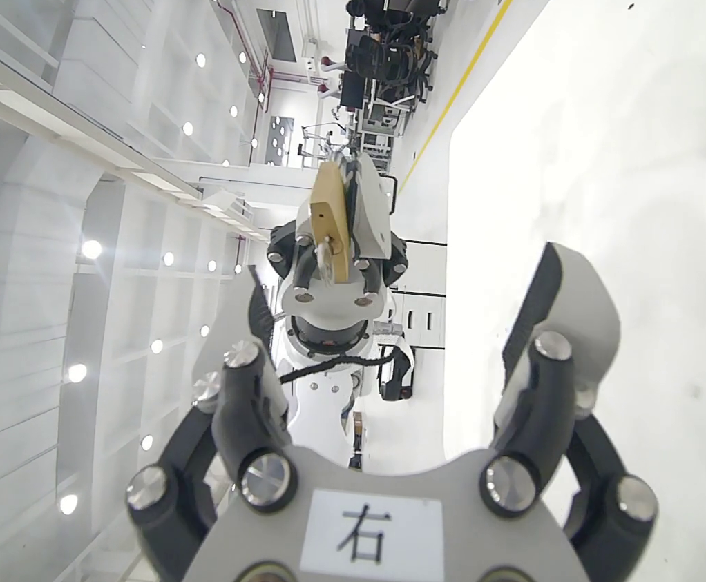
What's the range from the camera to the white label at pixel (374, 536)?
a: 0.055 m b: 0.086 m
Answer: a
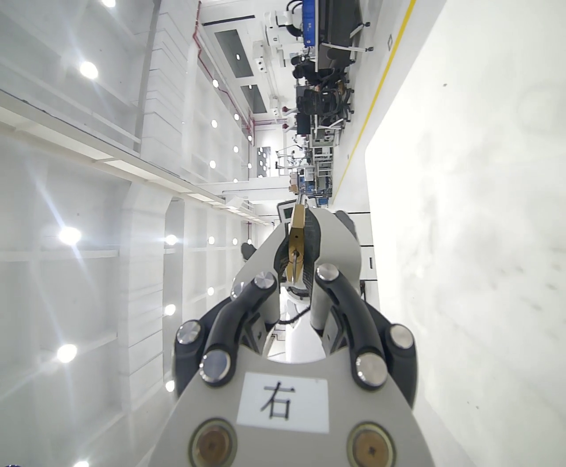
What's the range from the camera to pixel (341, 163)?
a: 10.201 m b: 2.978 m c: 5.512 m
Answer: c
